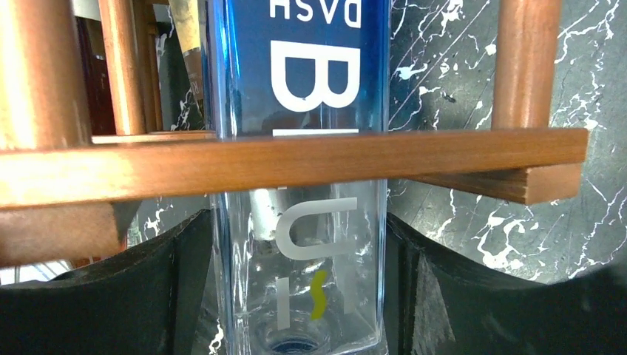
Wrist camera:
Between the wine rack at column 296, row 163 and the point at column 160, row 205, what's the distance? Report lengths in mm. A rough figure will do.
~367 millimetres
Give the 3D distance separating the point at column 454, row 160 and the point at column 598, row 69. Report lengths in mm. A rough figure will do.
~199 millimetres
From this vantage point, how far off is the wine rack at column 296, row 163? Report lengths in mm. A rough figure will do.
~57 millimetres
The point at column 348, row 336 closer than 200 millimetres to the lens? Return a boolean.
True
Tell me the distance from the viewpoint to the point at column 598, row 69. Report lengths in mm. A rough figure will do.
~191 millimetres
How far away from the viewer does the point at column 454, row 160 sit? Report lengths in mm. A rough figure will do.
~66 millimetres
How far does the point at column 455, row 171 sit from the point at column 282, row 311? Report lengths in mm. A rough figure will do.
~76 millimetres
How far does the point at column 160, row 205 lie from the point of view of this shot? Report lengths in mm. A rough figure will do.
~377 millimetres
